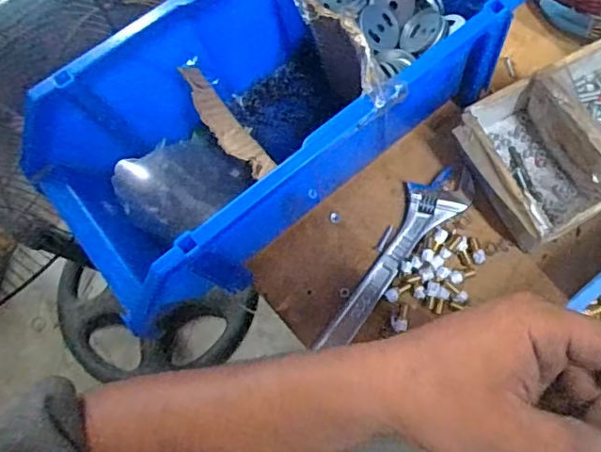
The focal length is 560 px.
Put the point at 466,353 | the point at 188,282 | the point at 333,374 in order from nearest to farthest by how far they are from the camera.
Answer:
the point at 466,353 < the point at 333,374 < the point at 188,282

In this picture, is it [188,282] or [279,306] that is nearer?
[188,282]

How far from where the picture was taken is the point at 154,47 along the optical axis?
53.0cm

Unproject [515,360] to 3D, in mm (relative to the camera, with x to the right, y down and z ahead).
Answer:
(90, 56, 228)

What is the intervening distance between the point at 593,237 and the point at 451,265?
0.157 metres

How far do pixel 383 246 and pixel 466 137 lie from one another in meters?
0.143

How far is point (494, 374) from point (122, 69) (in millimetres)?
439

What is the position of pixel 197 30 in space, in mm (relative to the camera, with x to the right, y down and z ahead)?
(-95, -185, 532)

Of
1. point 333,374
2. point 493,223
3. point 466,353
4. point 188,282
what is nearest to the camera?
point 466,353

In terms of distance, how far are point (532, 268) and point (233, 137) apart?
1.076 feet

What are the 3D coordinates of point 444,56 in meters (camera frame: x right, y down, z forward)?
(0.123, -0.145, 0.458)

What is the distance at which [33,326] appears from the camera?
1.472 m

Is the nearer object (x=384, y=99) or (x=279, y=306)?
(x=384, y=99)

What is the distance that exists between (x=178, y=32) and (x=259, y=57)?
0.117 metres

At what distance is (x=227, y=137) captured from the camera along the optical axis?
0.534 metres

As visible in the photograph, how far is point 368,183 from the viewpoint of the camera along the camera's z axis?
1.997 feet

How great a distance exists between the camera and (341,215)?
597mm

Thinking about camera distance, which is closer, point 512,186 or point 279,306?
point 512,186

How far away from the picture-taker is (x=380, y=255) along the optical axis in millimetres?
578

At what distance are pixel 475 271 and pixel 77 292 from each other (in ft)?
3.744

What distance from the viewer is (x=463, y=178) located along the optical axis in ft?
1.900

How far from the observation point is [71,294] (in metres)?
1.445

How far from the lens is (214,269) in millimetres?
522
